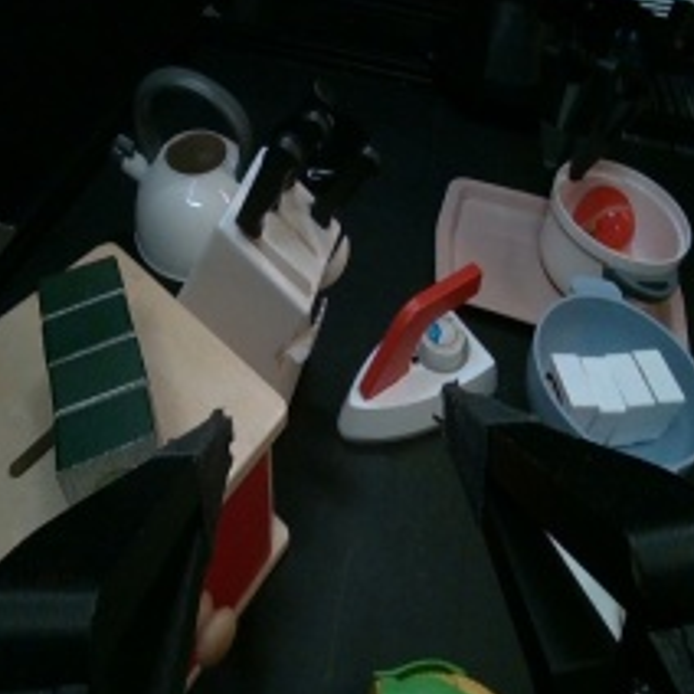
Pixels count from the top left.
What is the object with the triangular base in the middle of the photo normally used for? It is a toy version of an iron, which is used to press wrinkles out of clothes.
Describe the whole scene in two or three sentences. Several household toys and items sit on a dark surface in dim light, seen between two black gripper fingers. On the left are a white kettle, a knife block with black handles and a wooden surface holding a dark green block. A red and white toy iron is in the middle, and on the right are a pink tray, a pale pot with a red object inside and a blue pan holding white blocks.
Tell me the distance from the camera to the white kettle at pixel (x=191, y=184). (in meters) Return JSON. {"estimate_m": 0.451}
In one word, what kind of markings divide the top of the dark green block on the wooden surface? Lines
